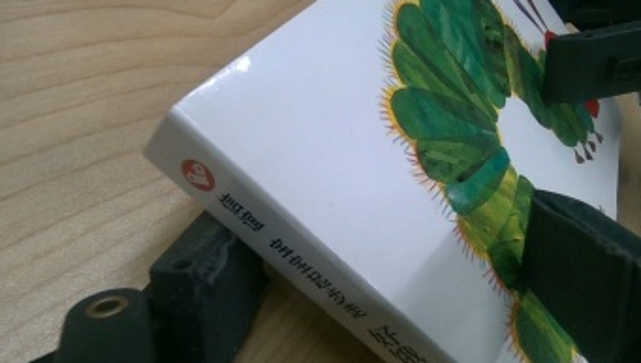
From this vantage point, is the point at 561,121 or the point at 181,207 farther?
the point at 561,121

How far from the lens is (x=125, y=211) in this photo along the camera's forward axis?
0.336 feet

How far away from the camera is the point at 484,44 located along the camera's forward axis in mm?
127

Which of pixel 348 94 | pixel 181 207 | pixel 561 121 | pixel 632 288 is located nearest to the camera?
pixel 632 288

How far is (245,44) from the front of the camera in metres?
0.155

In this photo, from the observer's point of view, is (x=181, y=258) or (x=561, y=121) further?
(x=561, y=121)

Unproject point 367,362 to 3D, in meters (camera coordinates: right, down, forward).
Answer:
(0.013, 0.048, 0.106)

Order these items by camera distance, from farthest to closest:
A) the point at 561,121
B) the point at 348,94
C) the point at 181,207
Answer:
the point at 561,121 → the point at 181,207 → the point at 348,94

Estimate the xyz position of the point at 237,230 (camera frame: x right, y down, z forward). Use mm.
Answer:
(-15, 9, 75)

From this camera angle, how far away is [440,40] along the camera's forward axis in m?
0.107

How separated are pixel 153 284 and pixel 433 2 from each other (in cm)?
9.9

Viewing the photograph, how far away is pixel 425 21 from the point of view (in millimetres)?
106

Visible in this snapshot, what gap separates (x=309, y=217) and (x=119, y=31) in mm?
103

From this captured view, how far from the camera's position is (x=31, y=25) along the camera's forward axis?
4.75 inches

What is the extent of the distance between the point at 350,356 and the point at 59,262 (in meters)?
0.071

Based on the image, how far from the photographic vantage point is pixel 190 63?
0.138m

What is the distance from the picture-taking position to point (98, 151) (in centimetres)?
10.8

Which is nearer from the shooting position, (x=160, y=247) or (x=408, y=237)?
(x=408, y=237)

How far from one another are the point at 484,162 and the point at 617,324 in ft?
0.153

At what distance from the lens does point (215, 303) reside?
0.067m

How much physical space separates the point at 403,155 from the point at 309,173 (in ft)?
0.078

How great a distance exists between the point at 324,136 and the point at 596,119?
0.157m

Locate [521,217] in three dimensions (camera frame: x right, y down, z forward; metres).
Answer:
(0.051, 0.009, 0.100)
